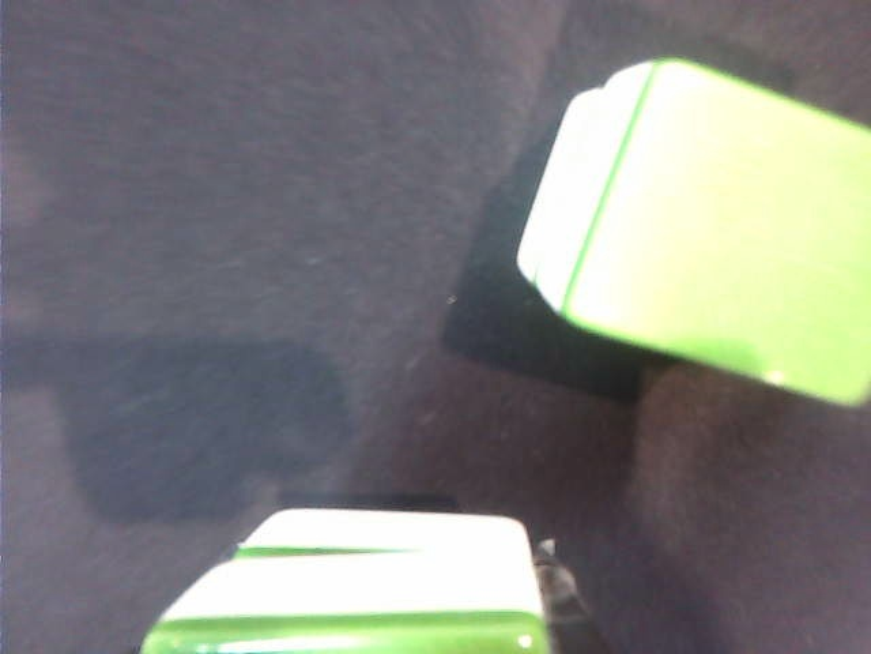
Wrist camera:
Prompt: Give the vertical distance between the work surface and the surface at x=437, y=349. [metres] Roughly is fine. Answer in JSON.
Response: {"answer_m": 0.00}

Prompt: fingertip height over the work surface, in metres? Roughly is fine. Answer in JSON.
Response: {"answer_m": 0.04}

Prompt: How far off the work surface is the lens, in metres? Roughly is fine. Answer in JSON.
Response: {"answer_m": 0.12}

